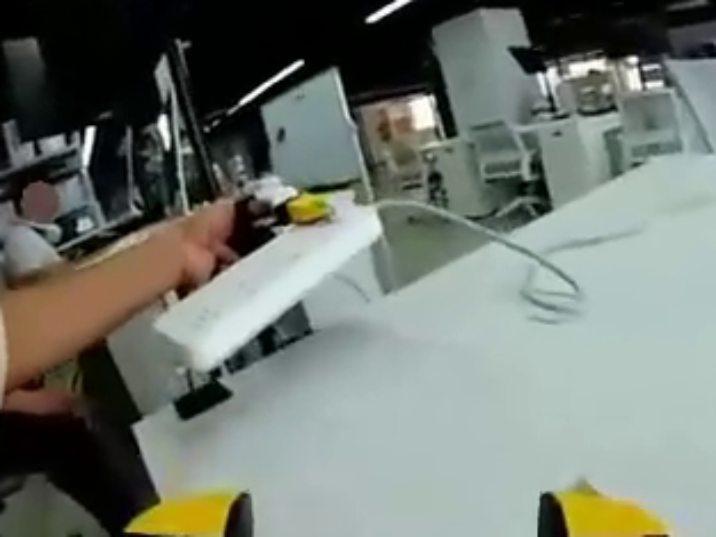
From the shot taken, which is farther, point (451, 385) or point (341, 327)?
point (341, 327)

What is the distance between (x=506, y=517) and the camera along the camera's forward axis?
0.642 ft

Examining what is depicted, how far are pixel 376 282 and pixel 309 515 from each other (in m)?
2.099

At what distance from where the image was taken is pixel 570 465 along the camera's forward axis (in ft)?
0.704

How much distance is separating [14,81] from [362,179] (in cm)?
168.5

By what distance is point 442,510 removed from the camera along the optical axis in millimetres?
214

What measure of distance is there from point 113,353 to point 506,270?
1.538 metres

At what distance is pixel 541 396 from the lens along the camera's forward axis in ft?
0.928

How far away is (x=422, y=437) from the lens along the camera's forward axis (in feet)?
0.919

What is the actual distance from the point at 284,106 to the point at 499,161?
2.029 meters

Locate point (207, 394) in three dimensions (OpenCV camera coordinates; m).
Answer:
(-0.141, 0.115, 0.422)

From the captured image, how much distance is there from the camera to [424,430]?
11.30 inches

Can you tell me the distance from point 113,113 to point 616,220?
4.413 feet

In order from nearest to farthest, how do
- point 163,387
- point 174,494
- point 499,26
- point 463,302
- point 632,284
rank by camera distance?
point 174,494 → point 632,284 → point 463,302 → point 163,387 → point 499,26

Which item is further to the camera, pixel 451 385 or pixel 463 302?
pixel 463 302

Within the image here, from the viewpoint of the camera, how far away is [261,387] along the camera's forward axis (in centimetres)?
41.2

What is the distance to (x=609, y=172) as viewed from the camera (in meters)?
3.464

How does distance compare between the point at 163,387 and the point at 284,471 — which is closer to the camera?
the point at 284,471

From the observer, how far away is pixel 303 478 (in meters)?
0.271

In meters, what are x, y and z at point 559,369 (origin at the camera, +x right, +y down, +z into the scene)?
(0.138, 0.069, 0.306)

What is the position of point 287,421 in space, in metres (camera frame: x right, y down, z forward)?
(-0.054, 0.114, 0.345)

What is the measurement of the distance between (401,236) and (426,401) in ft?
13.951

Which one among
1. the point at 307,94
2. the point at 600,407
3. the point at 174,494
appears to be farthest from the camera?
the point at 307,94
